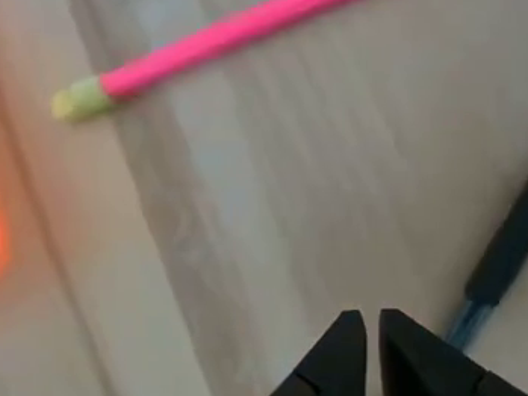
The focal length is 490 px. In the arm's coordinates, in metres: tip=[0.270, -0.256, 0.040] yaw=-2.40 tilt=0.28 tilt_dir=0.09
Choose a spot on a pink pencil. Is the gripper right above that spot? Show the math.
Pink pencil: pixel (242, 30)
Where the gripper would land: (388, 272)
Gap right in the image ≈ -0.046 m
Gap up in the image ≈ 0.075 m
Image right, in the arm's axes = (cos(yaw), sin(yaw)) = (cos(-2.40), sin(-2.40)) = (-0.737, -0.675)
Image up, in the arm's axes = (-sin(yaw), cos(yaw)) = (0.675, -0.737)
Move = gap right × image right + gap up × image up = -0.046 × (-0.737, -0.675) + 0.075 × (0.675, -0.737) = (0.085, -0.024) m
Target = tip + move = (0.270, -0.256) + (0.085, -0.024) = (0.355, -0.280) m
Distance to move = √(0.085² + (-0.024)²) = 0.088 m
Lined up (within 0.02 m)? 0.088 ≥ 0.02, so no
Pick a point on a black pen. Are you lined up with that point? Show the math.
Black pen: pixel (518, 238)
Where the gripper would land: (388, 272)
Gap right in the image ≈ 0.038 m
Gap up in the image ≈ 0.014 m
Image right, in the arm's axes = (cos(yaw), sin(yaw)) = (cos(-2.40), sin(-2.40)) = (-0.737, -0.675)
Image up, in the arm's axes = (-sin(yaw), cos(yaw)) = (0.675, -0.737)
Move = gap right × image right + gap up × image up = 0.038 × (-0.737, -0.675) + 0.014 × (0.675, -0.737) = (-0.019, -0.036) m
Target = tip + move = (0.270, -0.256) + (-0.019, -0.036) = (0.251, -0.292) m
Distance to move = √((-0.019)² + (-0.036)²) = 0.041 m
Lined up (within 0.02 m)? 0.041 ≥ 0.02, so no
